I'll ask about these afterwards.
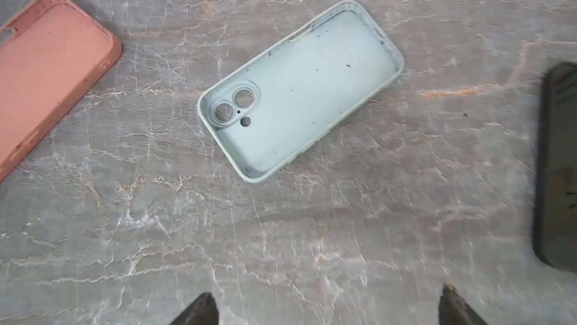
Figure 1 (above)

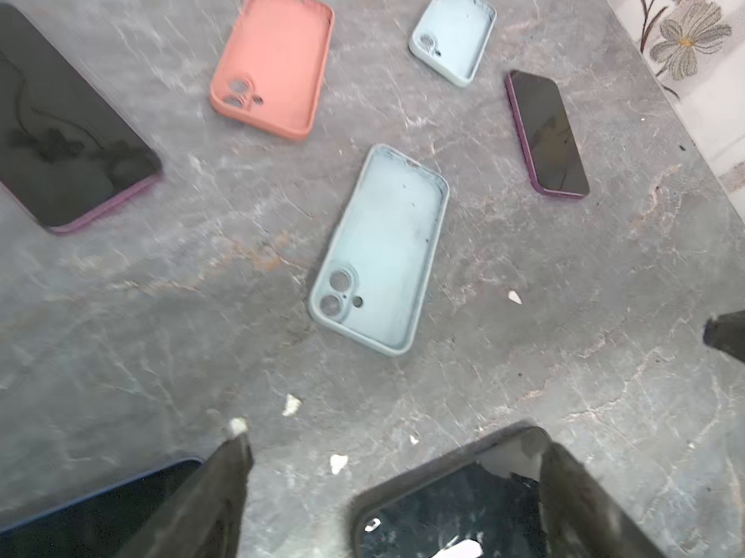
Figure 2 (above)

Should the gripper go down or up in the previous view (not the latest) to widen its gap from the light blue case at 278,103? down
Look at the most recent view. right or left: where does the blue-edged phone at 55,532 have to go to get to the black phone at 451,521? right
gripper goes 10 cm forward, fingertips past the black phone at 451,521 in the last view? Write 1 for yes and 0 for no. 1
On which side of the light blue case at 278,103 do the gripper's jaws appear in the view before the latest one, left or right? right
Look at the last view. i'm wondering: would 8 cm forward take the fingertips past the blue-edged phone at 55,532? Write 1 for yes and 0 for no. 1
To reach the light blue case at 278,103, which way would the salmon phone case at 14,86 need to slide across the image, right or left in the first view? right
